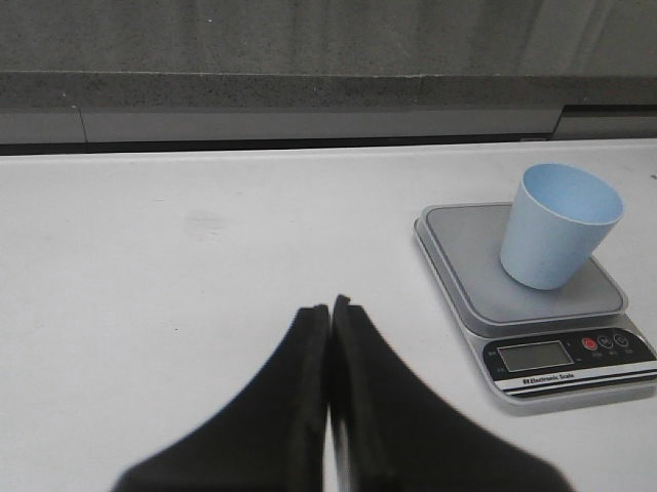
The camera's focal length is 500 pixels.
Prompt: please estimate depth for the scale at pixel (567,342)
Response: About 39.7cm from the camera.

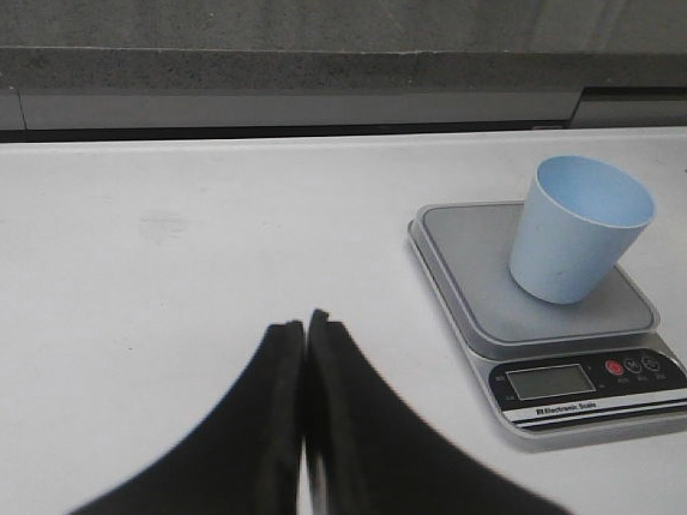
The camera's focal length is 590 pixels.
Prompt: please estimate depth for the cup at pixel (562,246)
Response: About 37.4cm from the camera.

